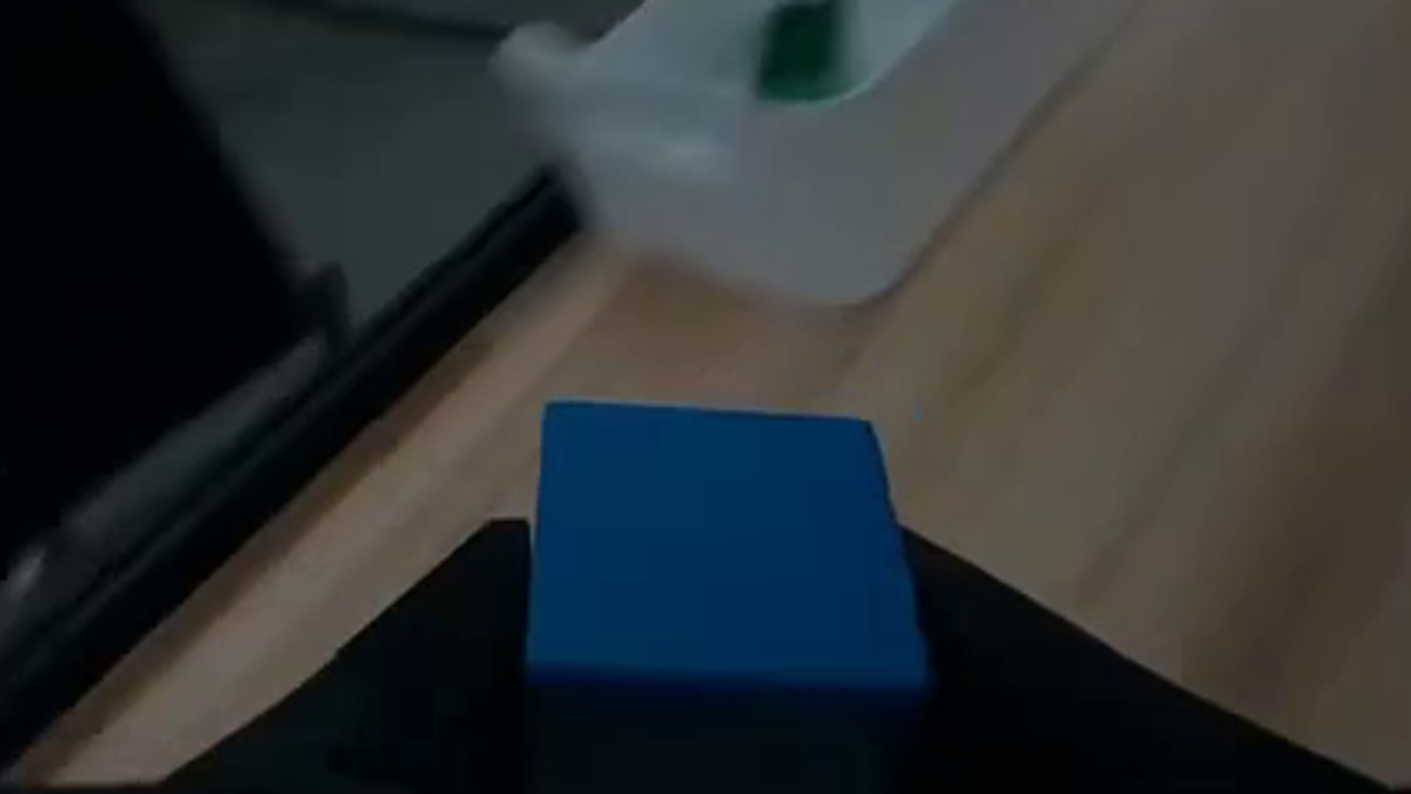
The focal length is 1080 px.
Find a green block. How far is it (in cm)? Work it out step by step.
Position in the image: (805, 25)
Endpoints: (762, 46), (845, 46)
Size in the image = 845 - 762 = 83 px
Physical size: about 3.2 cm
Distance from the camera = focal length * physical size / size in the image = 1080 * 3.2 / 83 = 41.6 cm
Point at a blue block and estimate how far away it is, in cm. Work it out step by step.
Position in the image: (722, 625)
Endpoints: (532, 625), (921, 645)
Size in the image = sqrt((921 - 532)^2 + (645 - 625)^2) = 390 px
Physical size: about 2.9 cm
Distance from the camera = focal length * physical size / size in the image = 1080 * 2.9 / 390 = 8.0 cm
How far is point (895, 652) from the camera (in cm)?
7.9
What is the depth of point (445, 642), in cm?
7.7
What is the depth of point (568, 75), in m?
0.342
